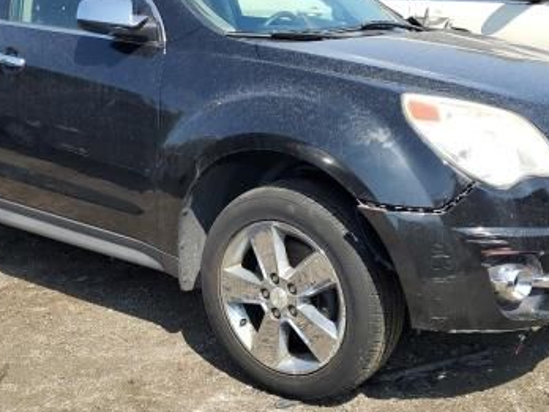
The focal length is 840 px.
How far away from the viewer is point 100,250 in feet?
11.9

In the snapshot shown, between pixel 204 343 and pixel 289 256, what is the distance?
0.77 meters

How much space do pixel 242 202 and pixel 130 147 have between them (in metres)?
0.60

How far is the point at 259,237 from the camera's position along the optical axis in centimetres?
302

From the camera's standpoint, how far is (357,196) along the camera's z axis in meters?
2.75

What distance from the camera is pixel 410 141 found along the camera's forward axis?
270 cm

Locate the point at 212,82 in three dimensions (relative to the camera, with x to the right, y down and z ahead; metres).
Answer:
(-0.24, -0.46, 3.13)

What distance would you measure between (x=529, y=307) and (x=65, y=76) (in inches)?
81.5

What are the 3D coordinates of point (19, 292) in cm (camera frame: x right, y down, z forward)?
(-126, 43, 420)

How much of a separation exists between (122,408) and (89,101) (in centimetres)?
123

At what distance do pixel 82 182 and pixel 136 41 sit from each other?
2.15 feet

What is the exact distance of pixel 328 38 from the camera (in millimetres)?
3388

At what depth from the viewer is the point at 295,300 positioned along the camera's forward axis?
300cm

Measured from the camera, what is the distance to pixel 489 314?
9.04 feet

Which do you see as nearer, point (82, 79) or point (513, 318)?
point (513, 318)

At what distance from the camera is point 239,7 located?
351 centimetres

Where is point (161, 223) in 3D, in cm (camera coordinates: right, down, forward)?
(-45, 7, 333)

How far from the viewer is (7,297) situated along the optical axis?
4144 millimetres

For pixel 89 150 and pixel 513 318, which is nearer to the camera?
pixel 513 318

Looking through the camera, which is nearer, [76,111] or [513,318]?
[513,318]

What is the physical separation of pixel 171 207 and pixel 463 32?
1.92 metres
